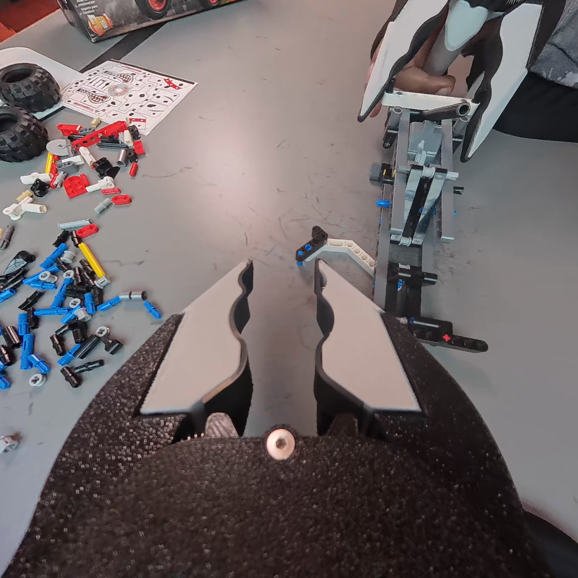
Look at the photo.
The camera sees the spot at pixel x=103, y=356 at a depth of 6.6 in.
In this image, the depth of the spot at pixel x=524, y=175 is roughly 9.4 in.
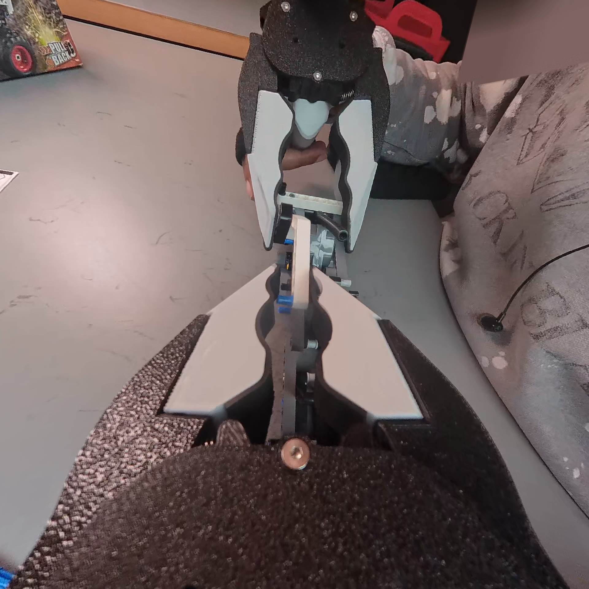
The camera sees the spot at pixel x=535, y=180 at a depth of 8.0 in.
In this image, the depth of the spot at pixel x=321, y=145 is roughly 9.0 in.
